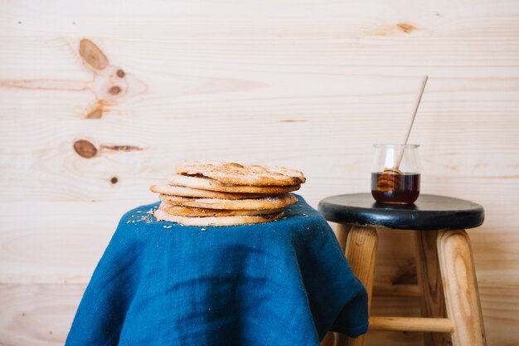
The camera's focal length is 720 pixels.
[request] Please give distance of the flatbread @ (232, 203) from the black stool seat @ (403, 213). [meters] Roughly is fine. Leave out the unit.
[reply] 0.3
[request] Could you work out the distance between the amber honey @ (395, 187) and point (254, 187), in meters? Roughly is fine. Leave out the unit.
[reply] 0.3
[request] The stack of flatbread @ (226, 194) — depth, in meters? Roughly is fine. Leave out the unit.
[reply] 1.0
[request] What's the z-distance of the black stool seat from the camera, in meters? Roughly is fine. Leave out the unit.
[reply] 1.1
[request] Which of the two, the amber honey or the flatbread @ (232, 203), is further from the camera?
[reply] amber honey
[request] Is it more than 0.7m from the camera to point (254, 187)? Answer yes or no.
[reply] Yes
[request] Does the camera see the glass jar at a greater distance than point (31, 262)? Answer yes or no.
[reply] No
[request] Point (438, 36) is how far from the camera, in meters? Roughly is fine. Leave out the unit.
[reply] 1.4
